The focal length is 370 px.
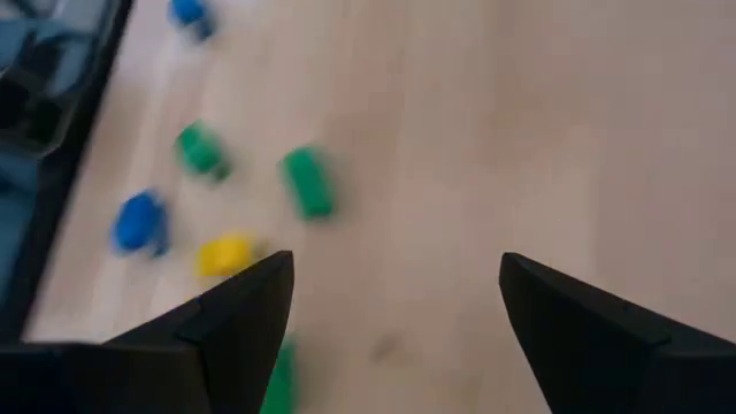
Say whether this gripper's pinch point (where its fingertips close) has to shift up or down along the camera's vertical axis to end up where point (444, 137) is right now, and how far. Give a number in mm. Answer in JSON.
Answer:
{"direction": "up", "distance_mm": 55}

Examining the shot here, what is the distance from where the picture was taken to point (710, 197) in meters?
0.157

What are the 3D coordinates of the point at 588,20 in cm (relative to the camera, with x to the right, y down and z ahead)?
(11.5, -9.7, 19.1)

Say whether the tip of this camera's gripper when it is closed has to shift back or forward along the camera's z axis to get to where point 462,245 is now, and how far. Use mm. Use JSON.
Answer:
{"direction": "forward", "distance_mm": 70}

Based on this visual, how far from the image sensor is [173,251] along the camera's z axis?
8.85 inches

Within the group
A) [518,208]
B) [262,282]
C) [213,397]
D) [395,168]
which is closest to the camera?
[213,397]

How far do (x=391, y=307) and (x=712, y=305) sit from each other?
0.428 ft

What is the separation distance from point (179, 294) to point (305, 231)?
85mm

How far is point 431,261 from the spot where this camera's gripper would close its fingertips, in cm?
7.6

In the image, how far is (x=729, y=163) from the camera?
158 mm

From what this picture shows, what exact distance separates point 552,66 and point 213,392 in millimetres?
204

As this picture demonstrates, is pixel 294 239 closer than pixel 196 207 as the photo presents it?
Yes

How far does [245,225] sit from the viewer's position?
8.49 inches

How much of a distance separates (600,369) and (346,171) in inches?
6.19

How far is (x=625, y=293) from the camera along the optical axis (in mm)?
156

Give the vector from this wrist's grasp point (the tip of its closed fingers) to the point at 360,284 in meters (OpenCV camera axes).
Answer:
(-0.013, 0.021, 0.079)

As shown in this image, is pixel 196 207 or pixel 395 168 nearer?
pixel 395 168

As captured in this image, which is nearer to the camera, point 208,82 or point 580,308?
point 580,308

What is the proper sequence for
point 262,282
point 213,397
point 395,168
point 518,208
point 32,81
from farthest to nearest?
point 32,81
point 395,168
point 518,208
point 262,282
point 213,397

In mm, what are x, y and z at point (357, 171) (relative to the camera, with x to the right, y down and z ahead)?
(-5, -19, 205)

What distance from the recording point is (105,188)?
25.5 cm

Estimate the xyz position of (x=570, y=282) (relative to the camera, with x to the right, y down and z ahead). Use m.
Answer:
(0.046, 0.017, 0.083)

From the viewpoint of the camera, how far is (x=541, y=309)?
85 millimetres

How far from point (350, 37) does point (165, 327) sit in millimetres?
211

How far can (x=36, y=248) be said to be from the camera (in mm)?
253

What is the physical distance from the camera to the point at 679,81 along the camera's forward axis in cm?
17.2
